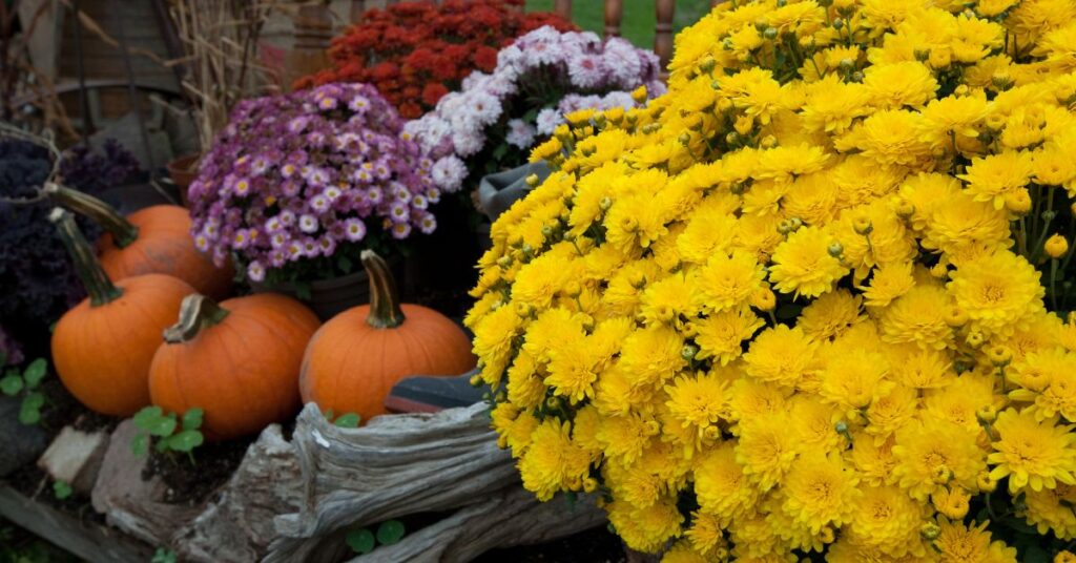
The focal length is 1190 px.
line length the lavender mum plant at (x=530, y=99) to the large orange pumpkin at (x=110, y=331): 0.64 m.
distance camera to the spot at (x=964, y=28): 0.94 m.
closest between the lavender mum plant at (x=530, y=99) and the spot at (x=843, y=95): The spot at (x=843, y=95).
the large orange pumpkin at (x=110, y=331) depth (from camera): 1.59 m.
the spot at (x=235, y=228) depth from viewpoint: 1.55 m.
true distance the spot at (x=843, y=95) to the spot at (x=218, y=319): 0.91 m.
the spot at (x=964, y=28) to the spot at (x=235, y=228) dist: 0.97 m.
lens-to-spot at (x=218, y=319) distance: 1.53 m.
